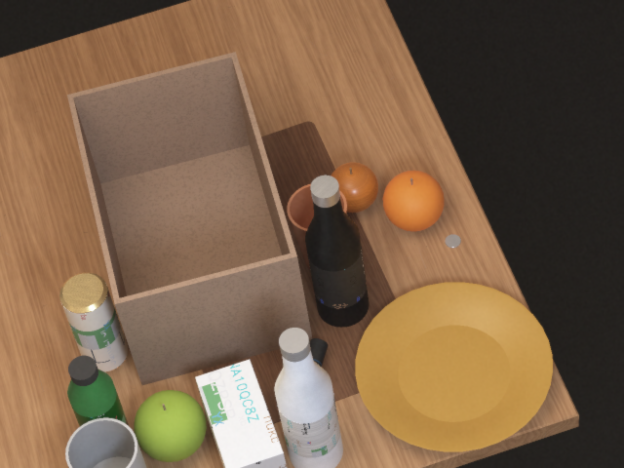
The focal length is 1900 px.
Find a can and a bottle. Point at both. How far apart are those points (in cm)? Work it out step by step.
Can: pixel (94, 320), depth ≈ 207.5 cm
Bottle: pixel (335, 257), depth ≈ 205.5 cm
Gap across the image ≈ 27.2 cm
Depth gap = 207.5 - 205.5 = 2.0 cm
Distance = sqrt(gap across the image^2 + depth gap^2) = sqrt(27.2^2 + 2.0^2) = 27.3 cm
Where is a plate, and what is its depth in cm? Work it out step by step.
Pixel: (453, 367)
Opposite edges: (355, 367), (552, 367)
Span in pixels = 552 - 355 = 197 px
Physical span ≈ 21.7 cm
Depth = focal length * physical span / span in pixels = 1900 * 21.7 / 197 = 209.3 cm
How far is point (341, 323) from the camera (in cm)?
216.2
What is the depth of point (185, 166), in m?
2.320
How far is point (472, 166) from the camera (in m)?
3.287
